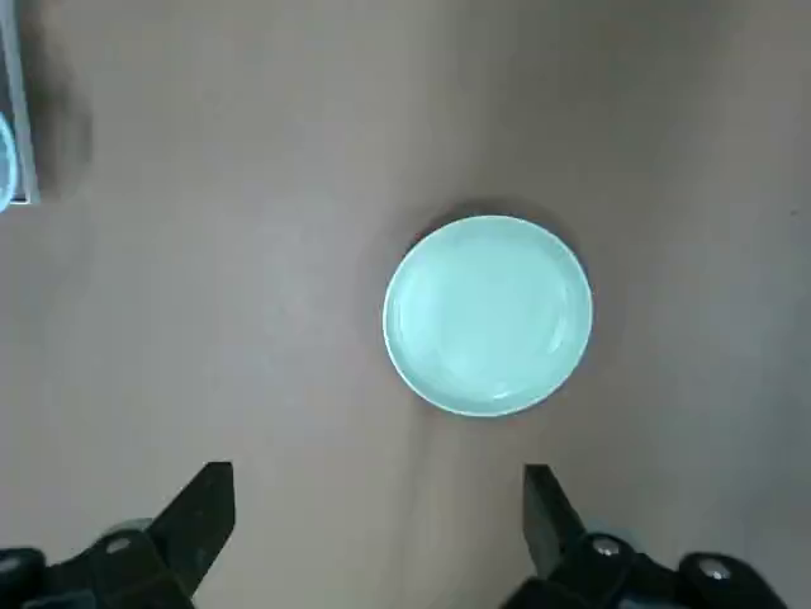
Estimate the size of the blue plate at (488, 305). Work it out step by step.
True span: about 20.1 cm
Edge pixels: (383, 316), (591, 316)
Span in the image = 591 - 383 = 208 px
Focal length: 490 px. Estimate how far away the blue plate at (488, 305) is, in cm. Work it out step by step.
Distance = focal length * true span / span in the image = 490 * 20.1 / 208 = 47.4 cm
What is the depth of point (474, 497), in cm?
54.0
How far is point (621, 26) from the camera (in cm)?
42.8
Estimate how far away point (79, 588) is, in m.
0.090
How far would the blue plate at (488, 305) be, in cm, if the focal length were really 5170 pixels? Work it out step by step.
Distance = focal length * true span / span in the image = 5170 * 20.1 / 208 = 499.6 cm
